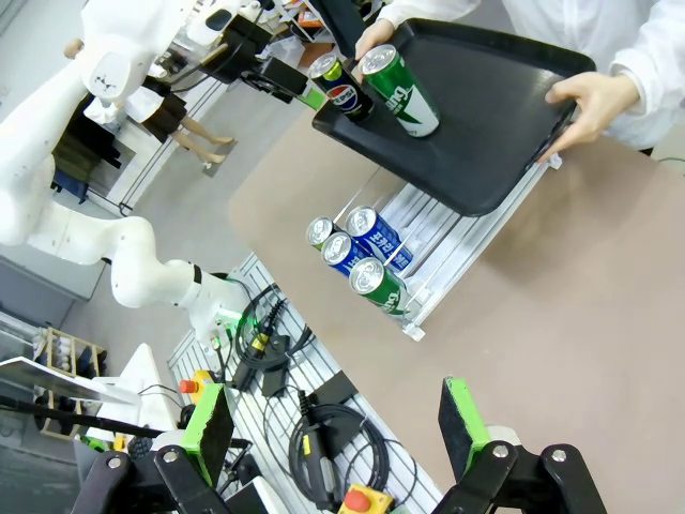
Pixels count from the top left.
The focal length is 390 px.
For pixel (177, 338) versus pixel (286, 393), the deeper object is pixel (177, 338).
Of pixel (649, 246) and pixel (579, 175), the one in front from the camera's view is pixel (649, 246).
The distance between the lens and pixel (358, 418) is 73.2 centimeters.
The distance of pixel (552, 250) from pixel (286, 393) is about 64.3 centimeters.
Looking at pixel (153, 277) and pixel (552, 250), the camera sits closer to pixel (552, 250).
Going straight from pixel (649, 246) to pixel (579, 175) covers 16.5 centimeters.
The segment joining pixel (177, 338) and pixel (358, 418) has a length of 212.8 centimeters.
